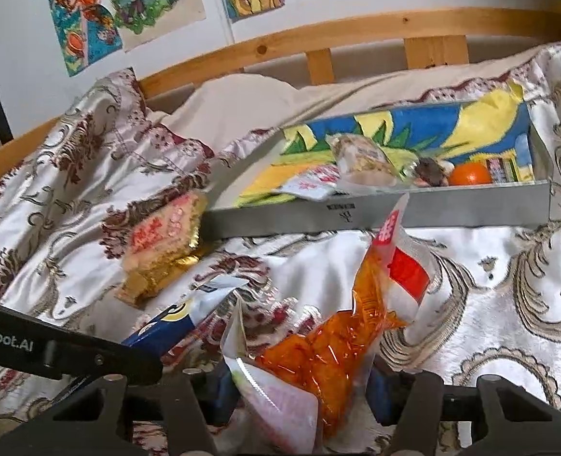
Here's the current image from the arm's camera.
The satin floral bedspread @ 540,284 is at a depth of 186 mm.
For the spot at 253,380 versus the spot at 190,276, the deeper object is the spot at 190,276.
Relative to the camera, the spot at 276,395 sits at a depth of 104 mm.
Between the spot at 510,278 and the spot at 277,6, the object deeper in the scene is the spot at 277,6.
In the real scene, the spot at 526,271 and the satin floral bedspread @ 540,284 are separated by 15 mm, point to point.
In this image, the depth of the spot at 526,271 is roughly 199 mm.
